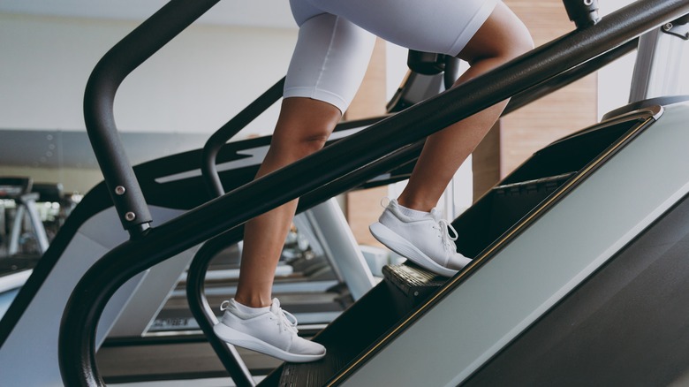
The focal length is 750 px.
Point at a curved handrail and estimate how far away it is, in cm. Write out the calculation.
Location: (381, 166)
Endpoints: (186, 297), (635, 39)
Size in the image = √((635 - 186)² + (297 - 39)²) = 518 px
True size ≈ 143.1 cm
Depth = focal length × true size / size in the image = 750 × 143.1 / 518 = 207.2 cm
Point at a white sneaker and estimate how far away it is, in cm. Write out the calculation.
Location: (267, 332)
Endpoints: (223, 317), (324, 353)
Size in the image = √((324 - 223)² + (353 - 317)²) = 107 px
True size ≈ 23.3 cm
Depth = focal length × true size / size in the image = 750 × 23.3 / 107 = 163.3 cm
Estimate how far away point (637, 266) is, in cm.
137.8
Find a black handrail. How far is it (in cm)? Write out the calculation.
Location: (233, 131)
Endpoints: (203, 177), (283, 77)
Size in the image = √((283 - 203)² + (177 - 77)²) = 128 px
True size ≈ 36.8 cm
Depth = focal length × true size / size in the image = 750 × 36.8 / 128 = 215.6 cm
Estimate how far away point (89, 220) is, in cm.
247.9
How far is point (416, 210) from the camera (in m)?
1.61
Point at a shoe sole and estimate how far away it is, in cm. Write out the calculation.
Location: (261, 345)
Endpoints: (213, 330), (321, 358)
Size in the image = √((321 - 213)² + (358 - 330)²) = 112 px
True size ≈ 23.9 cm
Depth = focal length × true size / size in the image = 750 × 23.9 / 112 = 160.0 cm
